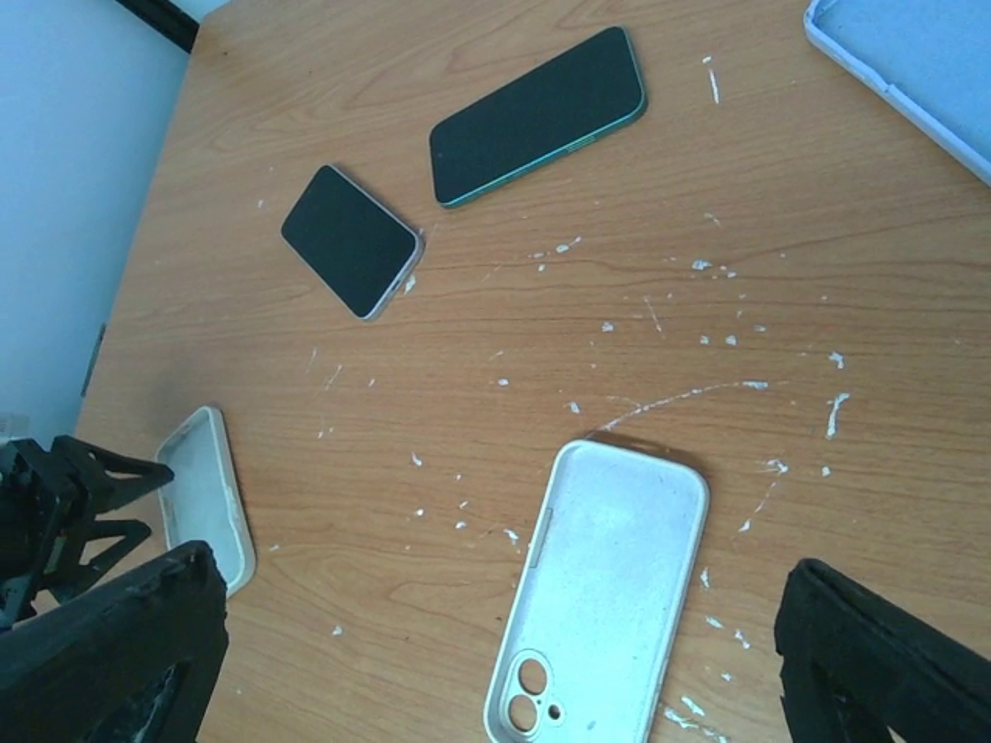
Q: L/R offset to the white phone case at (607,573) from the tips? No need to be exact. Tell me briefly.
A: Close to 0.05 meters to the right.
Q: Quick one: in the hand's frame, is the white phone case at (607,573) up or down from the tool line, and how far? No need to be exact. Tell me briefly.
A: You'd move 0.14 meters down.
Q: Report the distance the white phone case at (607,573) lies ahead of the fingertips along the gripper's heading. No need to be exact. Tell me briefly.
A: Roughly 0.14 meters.
